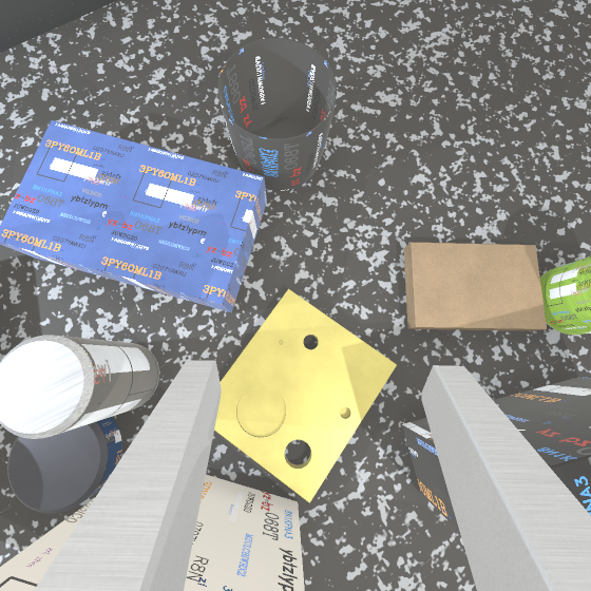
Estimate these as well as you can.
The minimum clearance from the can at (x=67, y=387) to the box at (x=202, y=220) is 5.7 cm.
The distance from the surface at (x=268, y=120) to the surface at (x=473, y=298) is 30.2 cm.
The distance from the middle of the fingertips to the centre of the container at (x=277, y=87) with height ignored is 24.1 cm.
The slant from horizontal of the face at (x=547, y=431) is 90 deg.
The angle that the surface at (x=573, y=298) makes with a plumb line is 0 deg.
